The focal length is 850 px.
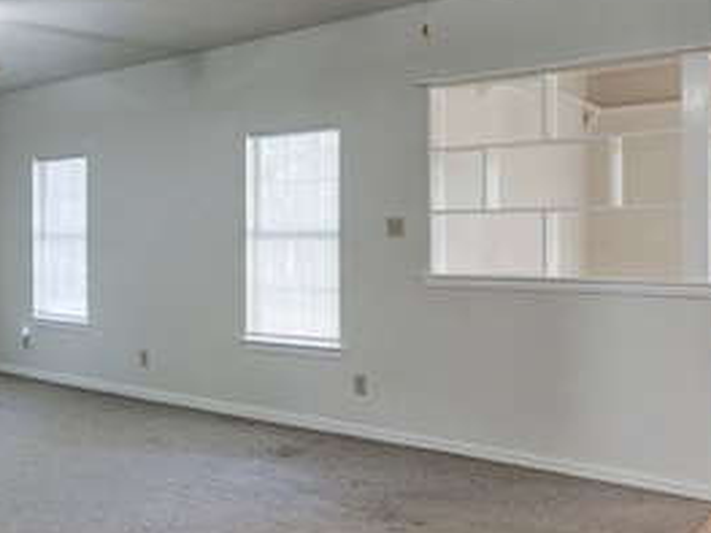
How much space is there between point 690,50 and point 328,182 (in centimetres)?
211

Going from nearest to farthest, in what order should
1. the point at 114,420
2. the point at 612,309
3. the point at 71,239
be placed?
1. the point at 612,309
2. the point at 114,420
3. the point at 71,239

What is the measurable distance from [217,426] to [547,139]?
263cm

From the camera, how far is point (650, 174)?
7414mm

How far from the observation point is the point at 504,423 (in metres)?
4.84

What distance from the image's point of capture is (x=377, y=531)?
3641 mm

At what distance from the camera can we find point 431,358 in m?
5.04

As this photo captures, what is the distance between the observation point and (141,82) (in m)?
6.20

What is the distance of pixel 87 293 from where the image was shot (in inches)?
259

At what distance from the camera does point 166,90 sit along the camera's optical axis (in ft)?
19.9

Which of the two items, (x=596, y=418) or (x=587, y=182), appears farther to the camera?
(x=587, y=182)

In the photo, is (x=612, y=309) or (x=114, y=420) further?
(x=114, y=420)

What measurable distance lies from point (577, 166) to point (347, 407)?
123 inches

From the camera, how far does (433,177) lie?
503 cm

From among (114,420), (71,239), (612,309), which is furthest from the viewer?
(71,239)

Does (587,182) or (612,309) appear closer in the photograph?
(612,309)

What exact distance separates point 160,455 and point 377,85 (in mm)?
2519

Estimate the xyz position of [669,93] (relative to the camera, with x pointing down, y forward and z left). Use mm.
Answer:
(-1398, 7347, -2430)

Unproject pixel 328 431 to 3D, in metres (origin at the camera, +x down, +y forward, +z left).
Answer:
(1.02, 5.36, 0.20)

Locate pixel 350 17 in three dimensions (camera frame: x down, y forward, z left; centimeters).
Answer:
(-152, 521, 5)

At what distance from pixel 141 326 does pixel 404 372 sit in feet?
7.18

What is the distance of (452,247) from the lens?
17.0ft

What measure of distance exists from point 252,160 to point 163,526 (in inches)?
112
